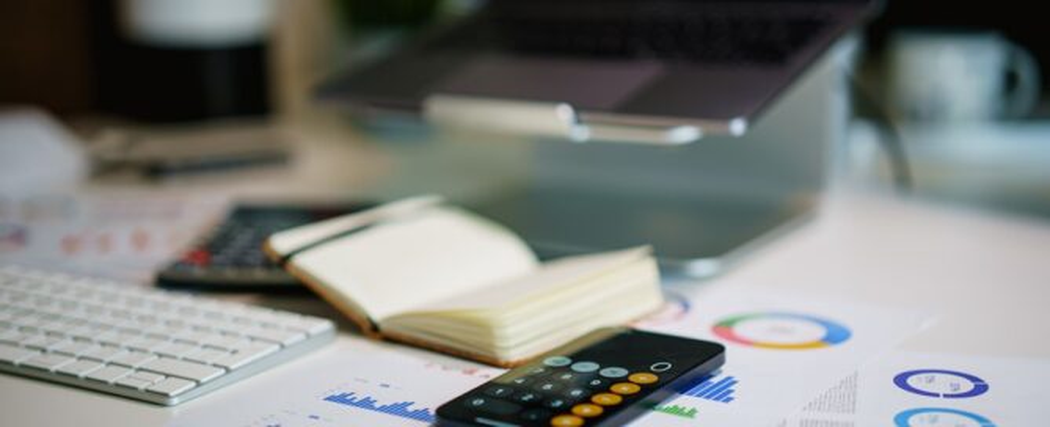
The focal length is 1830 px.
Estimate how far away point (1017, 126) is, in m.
1.136
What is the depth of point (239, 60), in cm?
133.1
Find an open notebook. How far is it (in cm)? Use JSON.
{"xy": [463, 281], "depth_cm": 84.1}
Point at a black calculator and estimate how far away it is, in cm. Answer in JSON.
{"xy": [245, 248], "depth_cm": 90.8}
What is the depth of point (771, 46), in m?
0.962
